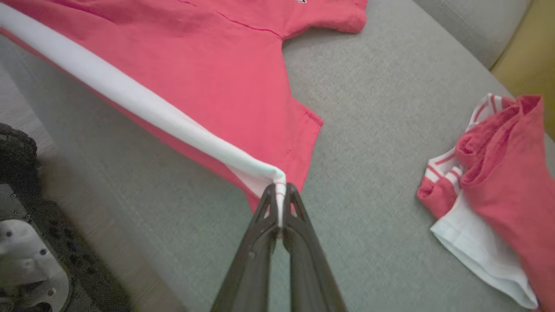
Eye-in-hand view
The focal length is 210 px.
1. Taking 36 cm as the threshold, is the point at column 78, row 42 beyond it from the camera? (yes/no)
No
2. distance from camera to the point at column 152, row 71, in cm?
17.0 cm
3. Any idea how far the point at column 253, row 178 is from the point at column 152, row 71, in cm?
13.2 cm
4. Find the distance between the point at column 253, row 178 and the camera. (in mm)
121 mm
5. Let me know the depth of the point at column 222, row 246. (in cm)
17.5 cm
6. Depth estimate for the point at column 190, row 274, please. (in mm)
173 mm
